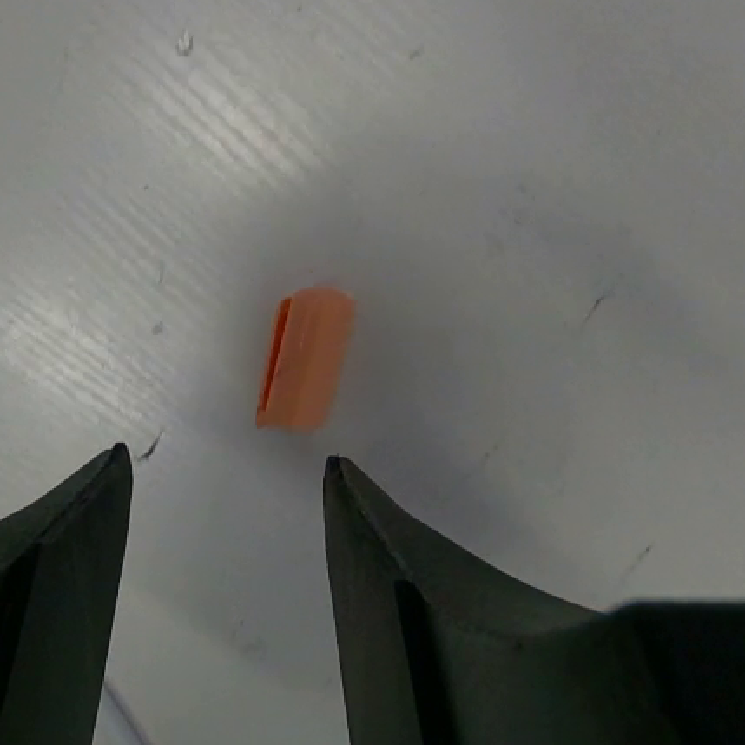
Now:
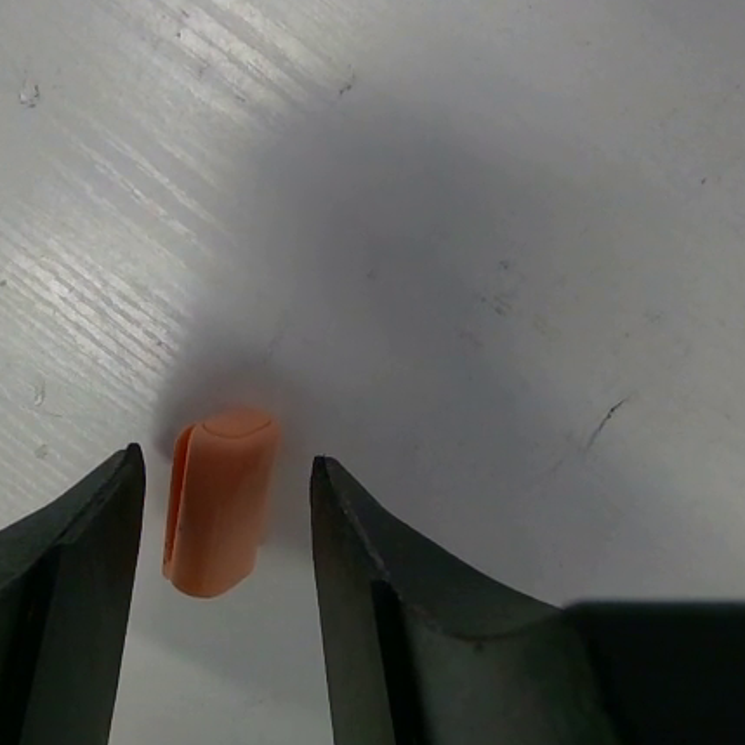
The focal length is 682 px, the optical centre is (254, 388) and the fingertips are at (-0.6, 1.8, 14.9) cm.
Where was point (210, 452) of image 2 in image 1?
[309, 309]
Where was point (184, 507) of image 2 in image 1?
[282, 360]
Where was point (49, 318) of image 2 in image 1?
[180, 211]
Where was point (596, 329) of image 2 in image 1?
[585, 239]
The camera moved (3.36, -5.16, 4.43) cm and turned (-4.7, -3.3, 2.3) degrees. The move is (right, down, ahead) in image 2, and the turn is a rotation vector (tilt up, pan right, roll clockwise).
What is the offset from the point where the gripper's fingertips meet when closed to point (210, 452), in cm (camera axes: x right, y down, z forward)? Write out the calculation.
In image 1: (309, 309)
Lens distortion: small
Corrected for the turn = (309, 309) rotated by (4.7, 3.3, -2.3) degrees = (345, 248)
Parallax in y = 248 - 452 = -204 px
Pixels from centre = 248 - 388 = -140 px
Depth = (focal length * move down - pixels from centre * move ahead) / parallax = (682 * (-5.16) - (-140) * 4.43) / (-204) = (-3519.12 - (-620.2)) / (-204) = -2898.92 / (-204) = 14.2 cm
Right of the camera = (x - centre x) * depth / focal length = (210 - 254) * 14.2 / 682 = -0.9 cm
Down from the camera = (y - centre y) * depth / focal length = (452 - 388) * 14.2 / 682 = 1.3 cm
Offset = (right, down, depth) - fingertips = (-0.9, 1.3, 14.2) - (-0.6, 1.8, 14.9) = (-0.3, -0.5, -0.7) cm
Between the fingers? yes
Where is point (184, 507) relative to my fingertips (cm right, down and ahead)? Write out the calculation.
In image 1: (282, 360)
Lens distortion: small
Corrected for the turn = (282, 360) rotated by (4.7, 3.3, -2.3) degrees = (320, 302)
Parallax in y = 302 - 507 = -205 px
Pixels from centre = 302 - 388 = -86 px
Depth = (focal length * move down - pixels from centre * move ahead) / parallax = (682 * (-5.16) - (-86) * 4.43) / (-205) = (-3519.12 - (-380.98)) / (-205) = -3138.14 / (-205) = 15.3 cm
Right of the camera = (x - centre x) * depth / focal length = (184 - 254) * 15.3 / 682 = -1.6 cm
Down from the camera = (y - centre y) * depth / focal length = (507 - 388) * 15.3 / 682 = 2.7 cm
Offset = (right, down, depth) - fingertips = (-1.6, 2.7, 15.3) - (-0.6, 1.8, 14.9) = (-1.0, 0.9, 0.4) cm
Between the fingers? yes
